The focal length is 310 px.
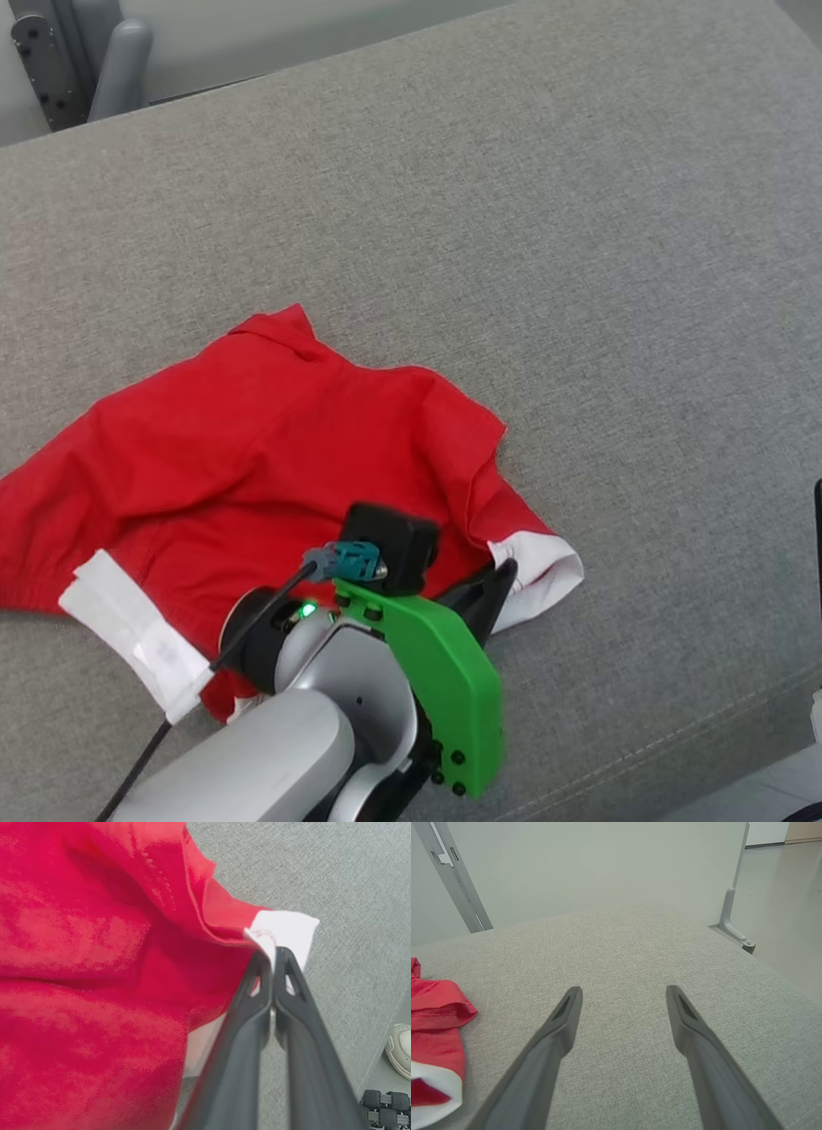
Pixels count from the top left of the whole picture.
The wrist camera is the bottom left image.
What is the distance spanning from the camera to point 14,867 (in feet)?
0.424

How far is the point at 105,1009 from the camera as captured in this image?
0.117 meters

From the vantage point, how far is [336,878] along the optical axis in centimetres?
20.6

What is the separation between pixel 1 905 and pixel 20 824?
4.3cm

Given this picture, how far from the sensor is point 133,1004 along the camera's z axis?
0.402ft

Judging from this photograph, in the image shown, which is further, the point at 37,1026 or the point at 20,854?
the point at 20,854

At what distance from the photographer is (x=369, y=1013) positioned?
0.195 m

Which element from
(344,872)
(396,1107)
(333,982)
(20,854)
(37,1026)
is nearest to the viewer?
(37,1026)

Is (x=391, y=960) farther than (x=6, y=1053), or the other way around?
(x=391, y=960)

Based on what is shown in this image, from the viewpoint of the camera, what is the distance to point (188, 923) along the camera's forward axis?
0.117m

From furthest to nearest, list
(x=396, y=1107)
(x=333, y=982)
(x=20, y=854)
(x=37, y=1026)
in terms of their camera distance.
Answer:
(x=396, y=1107)
(x=333, y=982)
(x=20, y=854)
(x=37, y=1026)

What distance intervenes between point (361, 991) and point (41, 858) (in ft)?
0.622

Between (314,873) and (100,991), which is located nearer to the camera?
(100,991)

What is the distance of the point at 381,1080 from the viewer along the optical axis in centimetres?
56.0

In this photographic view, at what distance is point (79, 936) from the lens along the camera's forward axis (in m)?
0.120

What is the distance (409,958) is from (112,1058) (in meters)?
0.231

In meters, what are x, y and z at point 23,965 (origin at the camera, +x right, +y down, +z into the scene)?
(-0.057, -0.004, 0.110)

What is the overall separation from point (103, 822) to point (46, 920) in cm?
4.2

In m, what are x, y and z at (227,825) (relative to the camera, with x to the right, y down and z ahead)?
(0.013, -0.095, 0.187)

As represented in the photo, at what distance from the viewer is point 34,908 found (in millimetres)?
120

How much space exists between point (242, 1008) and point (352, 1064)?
0.139 meters

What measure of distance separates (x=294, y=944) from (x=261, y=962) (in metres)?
0.024

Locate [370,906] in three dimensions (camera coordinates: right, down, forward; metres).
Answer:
(0.124, -0.052, 0.212)
